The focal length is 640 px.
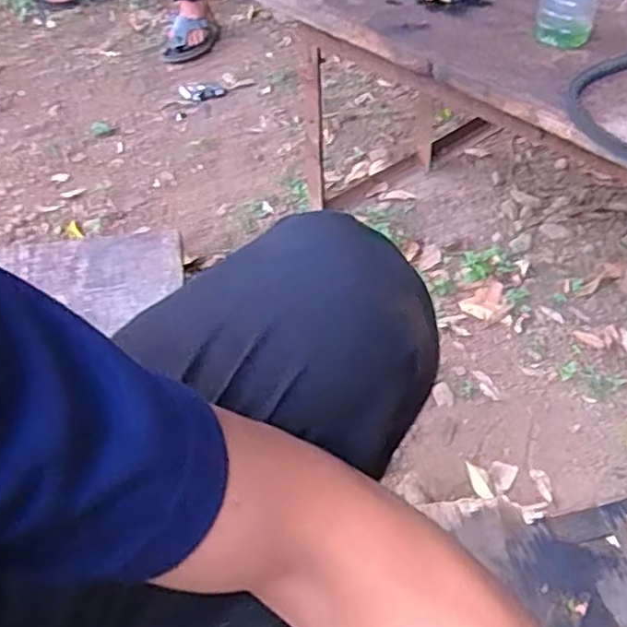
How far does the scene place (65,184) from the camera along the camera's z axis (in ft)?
4.24

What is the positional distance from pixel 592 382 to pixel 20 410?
85.6 centimetres

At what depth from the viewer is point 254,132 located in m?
1.44

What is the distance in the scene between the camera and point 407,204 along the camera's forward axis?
1.22 metres

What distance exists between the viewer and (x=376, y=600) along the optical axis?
0.877 feet

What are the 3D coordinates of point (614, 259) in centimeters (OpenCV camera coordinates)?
(53.6, -9.9, 107.3)

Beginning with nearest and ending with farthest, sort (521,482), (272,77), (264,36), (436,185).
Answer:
(521,482) < (436,185) < (272,77) < (264,36)

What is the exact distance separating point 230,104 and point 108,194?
43.7cm

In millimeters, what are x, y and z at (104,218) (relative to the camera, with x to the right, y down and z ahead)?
(-387, -188, 1231)

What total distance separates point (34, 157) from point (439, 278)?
88.6 cm

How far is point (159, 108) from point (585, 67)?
1.10m

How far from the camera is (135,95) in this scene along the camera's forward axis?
5.116 ft

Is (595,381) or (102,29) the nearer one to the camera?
(595,381)

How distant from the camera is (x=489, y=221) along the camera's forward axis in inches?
46.80

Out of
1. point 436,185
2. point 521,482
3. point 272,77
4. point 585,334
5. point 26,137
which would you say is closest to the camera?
point 521,482

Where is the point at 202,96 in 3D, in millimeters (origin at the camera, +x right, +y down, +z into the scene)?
(-266, -537, 1536)

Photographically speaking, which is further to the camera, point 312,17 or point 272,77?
point 272,77

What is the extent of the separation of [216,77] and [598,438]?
130.7 cm

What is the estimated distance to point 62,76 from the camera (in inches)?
62.43

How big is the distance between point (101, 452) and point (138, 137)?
52.59 inches

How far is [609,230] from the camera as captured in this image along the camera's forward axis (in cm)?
113.3

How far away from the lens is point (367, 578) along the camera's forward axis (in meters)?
0.27

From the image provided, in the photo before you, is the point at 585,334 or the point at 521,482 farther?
the point at 585,334
